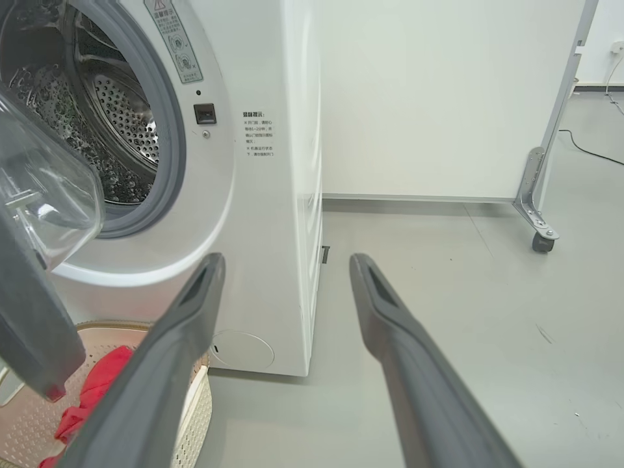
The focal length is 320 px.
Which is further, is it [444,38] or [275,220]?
[444,38]

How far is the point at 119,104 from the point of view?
2.154 ft

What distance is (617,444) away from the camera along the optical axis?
482mm

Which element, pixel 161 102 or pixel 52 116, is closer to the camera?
pixel 161 102

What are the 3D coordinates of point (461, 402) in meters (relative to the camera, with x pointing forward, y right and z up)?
(0.061, 0.027, -0.031)

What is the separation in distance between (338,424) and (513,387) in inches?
12.00

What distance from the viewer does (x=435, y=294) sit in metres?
0.752

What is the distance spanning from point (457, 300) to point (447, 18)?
617mm

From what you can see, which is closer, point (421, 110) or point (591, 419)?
point (591, 419)

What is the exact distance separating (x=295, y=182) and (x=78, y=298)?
0.404m

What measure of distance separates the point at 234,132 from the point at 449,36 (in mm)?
671

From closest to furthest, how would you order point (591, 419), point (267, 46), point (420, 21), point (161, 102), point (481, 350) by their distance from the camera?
point (267, 46)
point (161, 102)
point (591, 419)
point (481, 350)
point (420, 21)

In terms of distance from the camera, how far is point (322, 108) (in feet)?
2.820

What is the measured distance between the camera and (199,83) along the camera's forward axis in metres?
0.298

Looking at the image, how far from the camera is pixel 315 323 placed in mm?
665

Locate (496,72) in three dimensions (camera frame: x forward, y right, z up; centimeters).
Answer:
(77.5, 42.4, 37.3)

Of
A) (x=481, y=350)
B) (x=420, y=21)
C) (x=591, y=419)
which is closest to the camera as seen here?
(x=591, y=419)

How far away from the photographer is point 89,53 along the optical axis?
59.6cm

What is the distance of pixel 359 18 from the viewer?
0.732 m

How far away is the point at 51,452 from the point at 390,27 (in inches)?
40.06

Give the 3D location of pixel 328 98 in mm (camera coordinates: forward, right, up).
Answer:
(845, 41, 355)

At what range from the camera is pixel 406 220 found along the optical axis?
3.359 feet

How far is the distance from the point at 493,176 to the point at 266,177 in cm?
81.5
